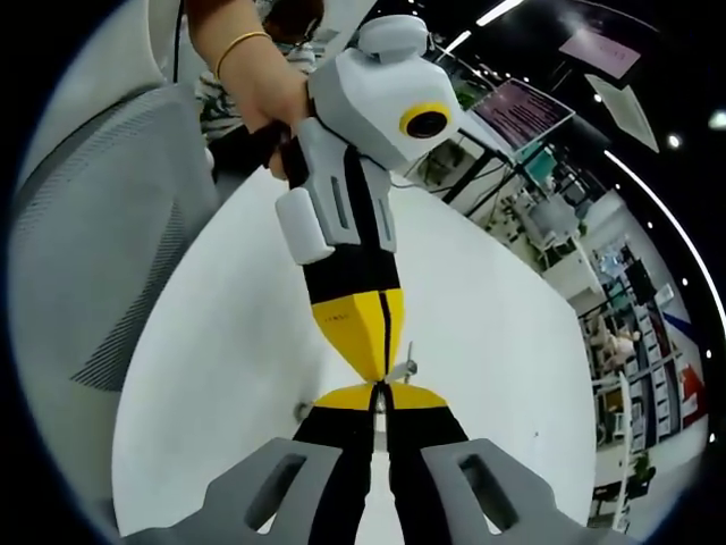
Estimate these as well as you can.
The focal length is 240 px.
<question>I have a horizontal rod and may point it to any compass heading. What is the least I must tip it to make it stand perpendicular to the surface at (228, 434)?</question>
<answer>90°.</answer>
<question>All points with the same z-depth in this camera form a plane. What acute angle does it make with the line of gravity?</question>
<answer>47°.</answer>
